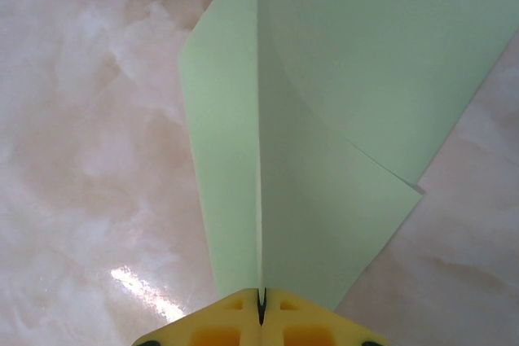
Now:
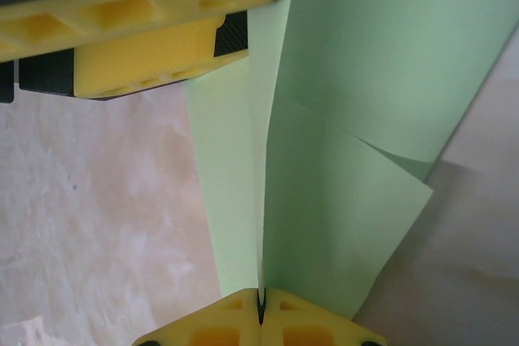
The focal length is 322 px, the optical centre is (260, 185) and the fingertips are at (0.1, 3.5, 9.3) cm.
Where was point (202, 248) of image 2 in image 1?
[192, 239]
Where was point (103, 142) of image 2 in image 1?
[42, 108]
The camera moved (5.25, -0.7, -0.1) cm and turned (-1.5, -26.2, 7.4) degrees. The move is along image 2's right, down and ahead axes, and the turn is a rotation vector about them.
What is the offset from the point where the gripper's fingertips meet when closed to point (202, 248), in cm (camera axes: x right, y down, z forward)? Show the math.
Same point in image 1: (192, 239)
Lens distortion: small
Without the rotation = (192, 239) rotated by (1.5, 26.2, -7.4) degrees = (349, 230)
Shift in x = 349 − 202 = 147 px
Pixels from centre = 349 − 260 = 89 px
Depth = (focal length × move right − pixels from centre × move ahead) ÷ shift = (322 × 5.25 − 89 × (-0.1)) ÷ 147 = (1690.5 − (-8.9)) ÷ 147 = 1699.4 ÷ 147 = 11.6 cm
Right of the camera = (x − centre x) × depth ÷ focal length = (202 − 260) × 11.6 ÷ 322 = -2.1 cm
Down from the camera = (y − centre y) × depth ÷ focal length = (248 − 185) × 11.6 ÷ 322 = 2.3 cm
From the fingertips = (right, down, depth) − fingertips = (-2.1, 2.3, 11.6) − (0.1, 3.5, 9.3) = (-2.2, -1.2, 2.3) cm
Between the fingers? no
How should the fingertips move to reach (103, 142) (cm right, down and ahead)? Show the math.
Same point in image 1: (42, 108)
Lens distortion: small
Without the rotation = (42, 108) rotated by (1.5, 26.2, -7.4) degrees = (208, 128)
Shift in x = 208 − 103 = 105 px
Pixels from centre = 208 − 260 = -52 px
Depth = (focal length × move right − pixels from centre × move ahead) ÷ shift = (322 × 5.25 − (-52) × (-0.1)) ÷ 105 = (1690.5 − 5.2) ÷ 105 = 1685.3 ÷ 105 = 16.1 cm
Right of the camera = (x − centre x) × depth ÷ focal length = (103 − 260) × 16.1 ÷ 322 = -7.9 cm
Down from the camera = (y − centre y) × depth ÷ focal length = (142 − 185) × 16.1 ÷ 322 = -2.2 cm
From the fingertips = (right, down, depth) − fingertips = (-7.9, -2.2, 16.1) − (0.1, 3.5, 9.3) = (-8.0, -5.7, 6.8) cm
Between the fingers? no
